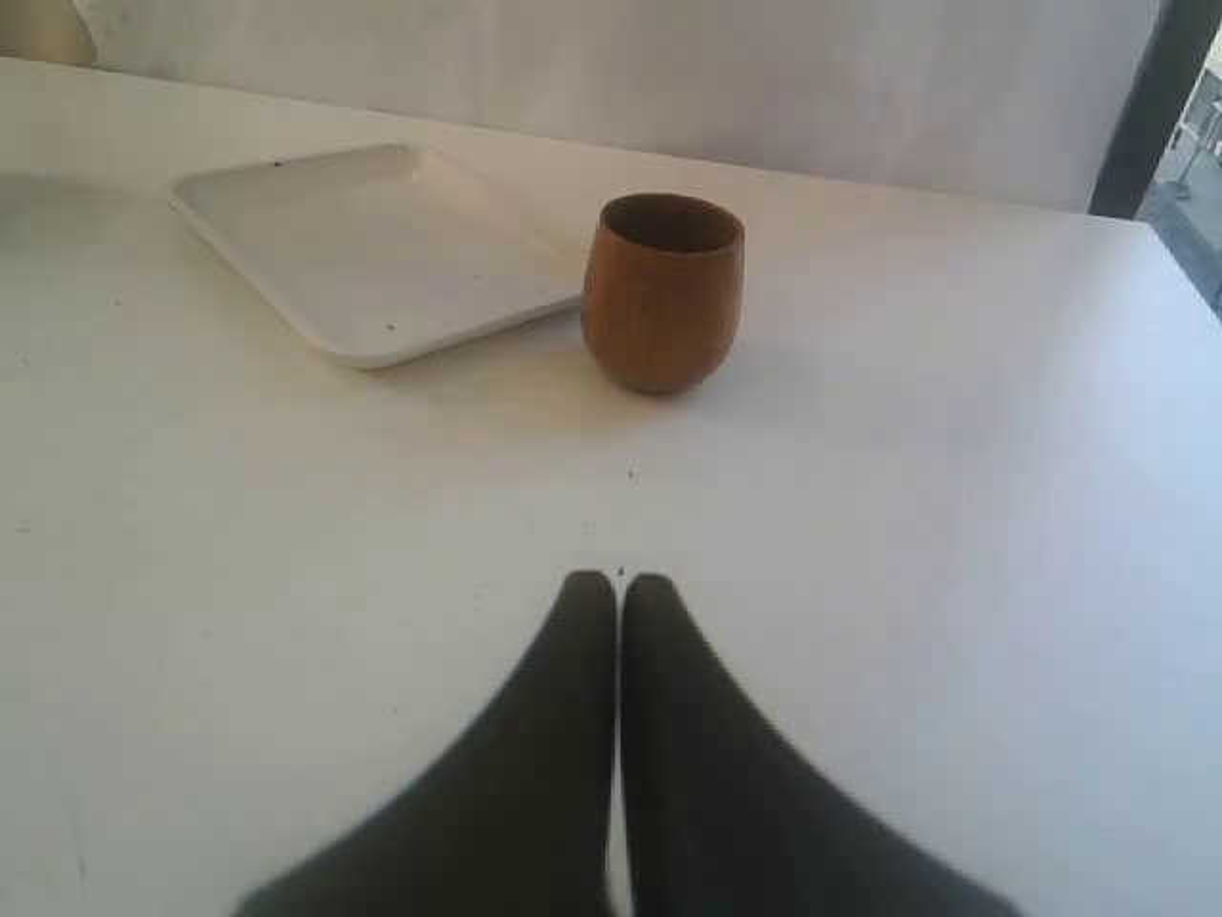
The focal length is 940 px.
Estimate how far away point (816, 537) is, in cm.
37.3
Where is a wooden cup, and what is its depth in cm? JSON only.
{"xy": [663, 272], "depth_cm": 39.6}
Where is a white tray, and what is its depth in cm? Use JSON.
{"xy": [388, 253], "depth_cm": 54.0}
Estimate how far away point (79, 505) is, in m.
0.352
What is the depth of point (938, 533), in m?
0.382
